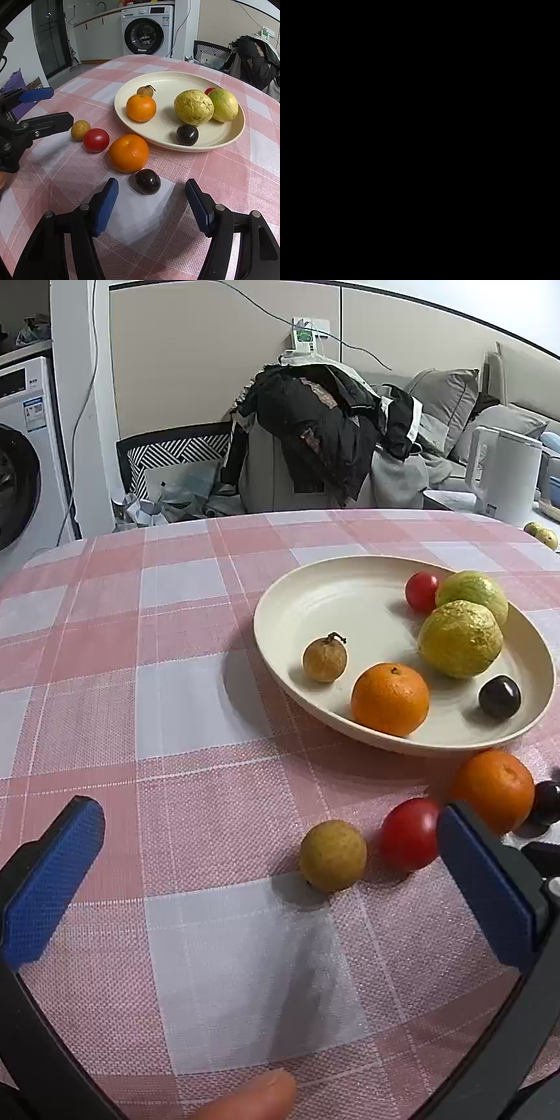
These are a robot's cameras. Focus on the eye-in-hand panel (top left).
Find the depth of the spot at <116, 137>. [inches]
6.7
How far does the camera sit from the dark plum at <148, 181> in inches?
4.3
Pick the nearer of the red tomato at <96, 140> and the cream plate at <167, 81>.
red tomato
